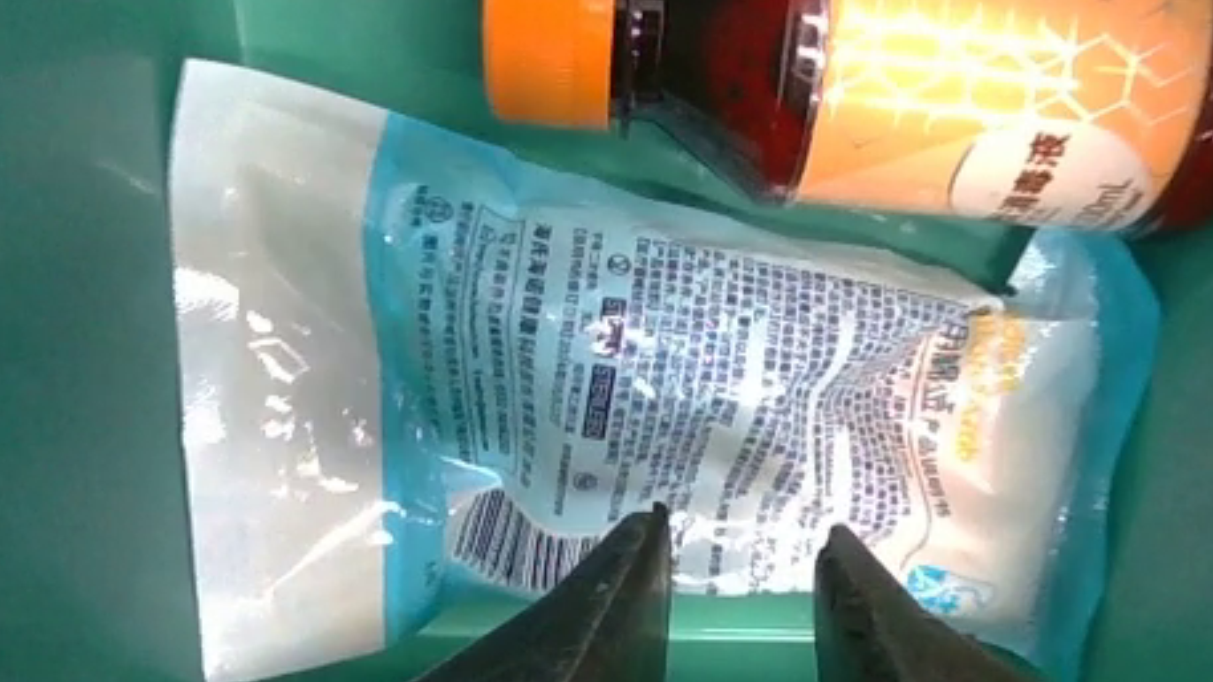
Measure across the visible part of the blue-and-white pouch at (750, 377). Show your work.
True size ≈ 15.1 cm
Edges: (182, 372), (1148, 381)
Apparent size = √((1148 − 182)² + (381 − 372)²) = 966 px
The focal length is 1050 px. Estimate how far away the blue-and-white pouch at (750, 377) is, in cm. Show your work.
Depth = focal length × true size ÷ apparent size = 1050 × 15.1 ÷ 966 = 16.4 cm
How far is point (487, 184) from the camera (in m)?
0.154
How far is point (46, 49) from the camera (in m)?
0.117
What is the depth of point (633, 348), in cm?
15.7
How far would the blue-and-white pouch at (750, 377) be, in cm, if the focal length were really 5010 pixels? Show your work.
Depth = focal length × true size ÷ apparent size = 5010 × 15.1 ÷ 966 = 78.3 cm
